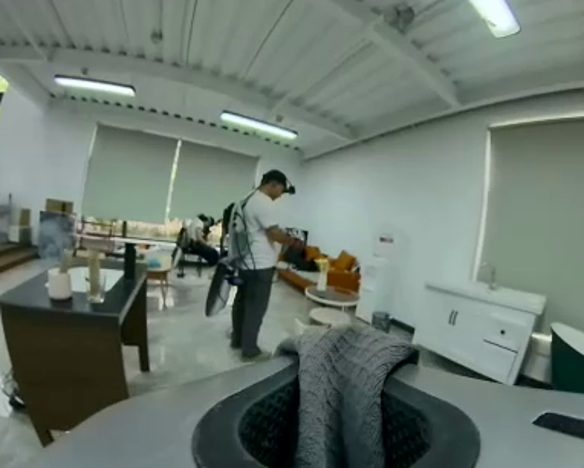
Is the surface at column 450, row 84 further away from the camera than the surface at column 289, row 309? Yes or no? Answer: No.
Less than 200 cm from the camera: is that where the surface at column 378, row 205 is? Yes or no? Answer: No.
camera to the surface at column 338, row 219 distance pls
Measure in centimeters. Roughly is fine. Answer: About 399 cm.
Could you tell me how far apart the surface at column 460, row 196 and the surface at column 378, row 205 really are? Measure in centimeters. Roughly is fine. Answer: About 123 cm.
Depth order question: does the surface at column 306, row 155 come after the surface at column 201, row 216 going away from the camera? Yes or no? Answer: Yes.
